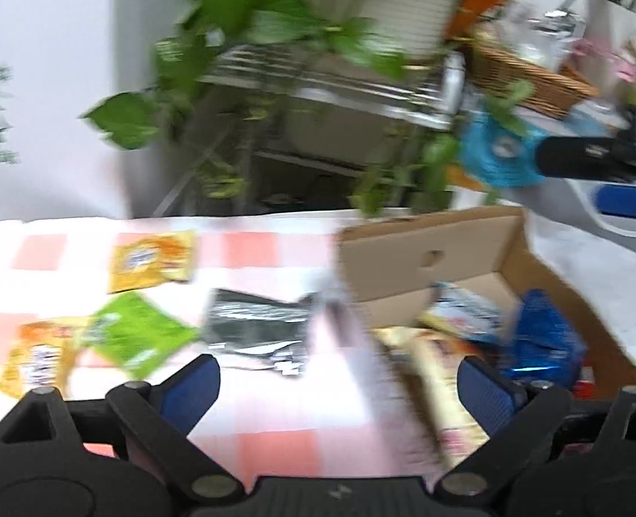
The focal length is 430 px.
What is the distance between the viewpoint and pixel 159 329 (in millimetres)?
308

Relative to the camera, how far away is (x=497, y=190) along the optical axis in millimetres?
470

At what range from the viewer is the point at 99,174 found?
39.2cm

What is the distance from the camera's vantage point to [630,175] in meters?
0.12

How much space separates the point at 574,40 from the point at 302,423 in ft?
1.93

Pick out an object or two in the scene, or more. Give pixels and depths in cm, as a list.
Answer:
- brown cardboard box (463, 243): 36.3 cm
- dark silver packet (259, 328): 30.1 cm

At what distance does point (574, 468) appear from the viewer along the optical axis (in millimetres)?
54

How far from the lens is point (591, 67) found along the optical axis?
0.54 meters

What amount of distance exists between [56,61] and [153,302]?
24.7cm

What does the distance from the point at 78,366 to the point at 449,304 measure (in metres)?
0.29

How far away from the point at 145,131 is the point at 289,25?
0.13m

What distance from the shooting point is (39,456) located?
0.06 metres

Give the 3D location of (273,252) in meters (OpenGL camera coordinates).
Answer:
(-0.044, 0.006, -0.420)

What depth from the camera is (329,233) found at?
1.499 ft

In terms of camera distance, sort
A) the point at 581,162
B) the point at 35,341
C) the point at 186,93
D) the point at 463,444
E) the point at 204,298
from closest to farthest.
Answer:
1. the point at 581,162
2. the point at 463,444
3. the point at 35,341
4. the point at 186,93
5. the point at 204,298

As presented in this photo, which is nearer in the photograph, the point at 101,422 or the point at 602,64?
the point at 101,422

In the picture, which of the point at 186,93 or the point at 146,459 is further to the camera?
the point at 186,93

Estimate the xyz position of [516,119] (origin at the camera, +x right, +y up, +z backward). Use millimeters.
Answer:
(215, 152, -410)
